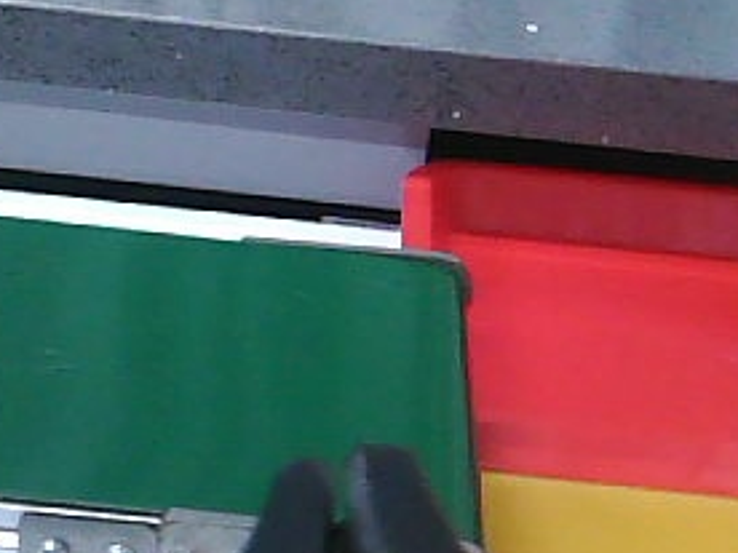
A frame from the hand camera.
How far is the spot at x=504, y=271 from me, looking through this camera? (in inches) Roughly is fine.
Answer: It's 24 in away.
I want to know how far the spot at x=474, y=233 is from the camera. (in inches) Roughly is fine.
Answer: Roughly 25 in.
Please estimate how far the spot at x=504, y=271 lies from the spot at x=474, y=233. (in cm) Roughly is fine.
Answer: roughly 3 cm
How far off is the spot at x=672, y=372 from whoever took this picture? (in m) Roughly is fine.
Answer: That's 0.53 m.
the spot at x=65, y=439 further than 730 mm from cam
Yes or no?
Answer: no
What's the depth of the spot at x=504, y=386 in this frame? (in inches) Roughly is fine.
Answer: Depth: 20 in.
